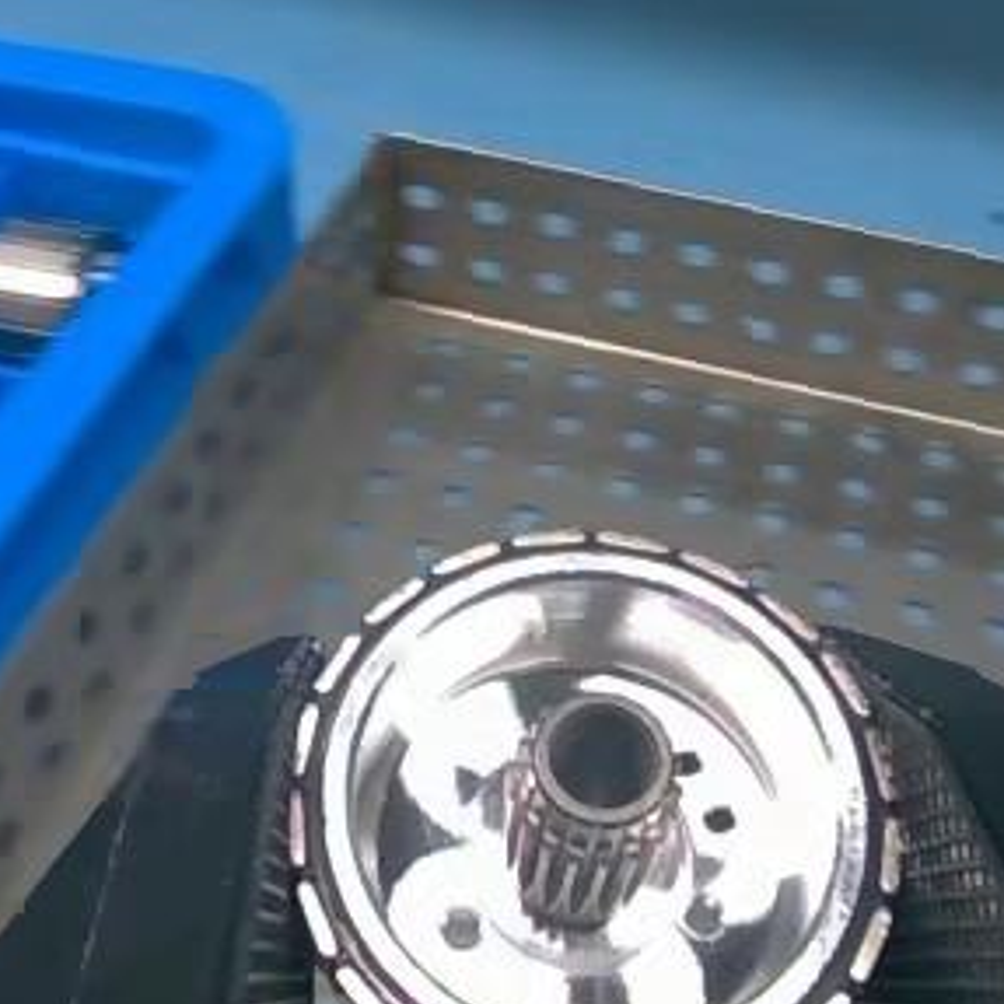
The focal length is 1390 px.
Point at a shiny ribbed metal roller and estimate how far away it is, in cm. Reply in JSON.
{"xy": [599, 837], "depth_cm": 7.8}
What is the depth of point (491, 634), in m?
0.092
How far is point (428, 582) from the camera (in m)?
0.092
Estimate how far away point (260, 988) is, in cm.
6.9
